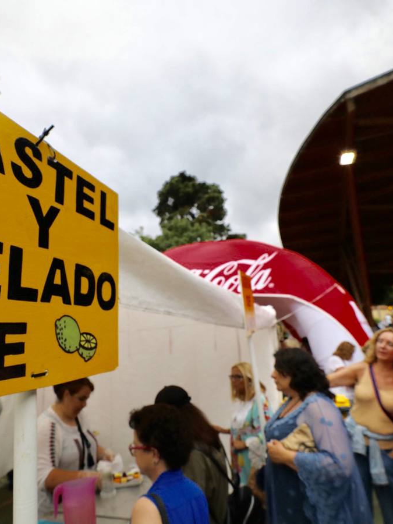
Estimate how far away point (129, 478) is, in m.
3.229
